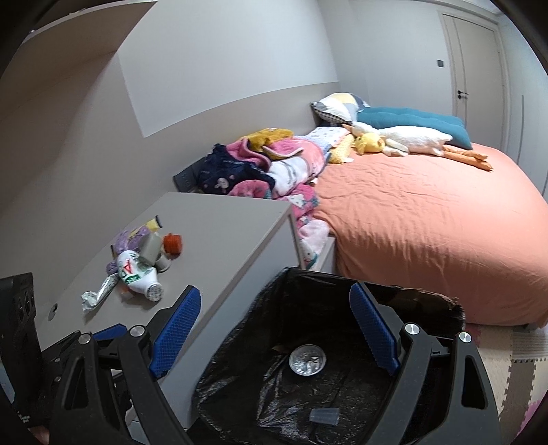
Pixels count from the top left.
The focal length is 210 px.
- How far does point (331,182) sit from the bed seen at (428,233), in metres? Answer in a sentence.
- As the crow flies, the bed seen at (428,233) to point (331,182) is 0.541 metres.
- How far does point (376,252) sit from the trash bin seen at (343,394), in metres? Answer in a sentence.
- As the crow flies, the trash bin seen at (343,394) to point (376,252) is 0.518 metres.
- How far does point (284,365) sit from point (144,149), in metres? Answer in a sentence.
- As the crow flies, point (144,149) to point (284,365) is 0.749 metres.
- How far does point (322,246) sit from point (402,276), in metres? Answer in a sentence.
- As the crow flies, point (402,276) to point (322,246) is 0.341 metres.
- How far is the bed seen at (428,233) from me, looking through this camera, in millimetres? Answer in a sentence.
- Seen from the camera, the bed seen at (428,233) lies at a depth of 630 millimetres.
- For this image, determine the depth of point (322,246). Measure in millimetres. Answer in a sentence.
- From where the picture was taken, point (322,246) is about 722 millimetres away.
